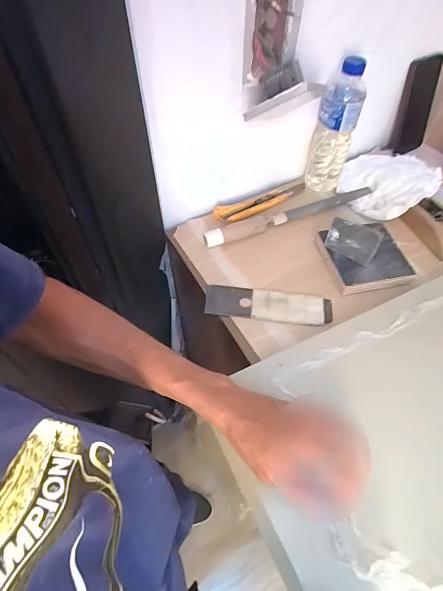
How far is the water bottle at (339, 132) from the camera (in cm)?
61.1
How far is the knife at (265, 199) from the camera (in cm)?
65.0
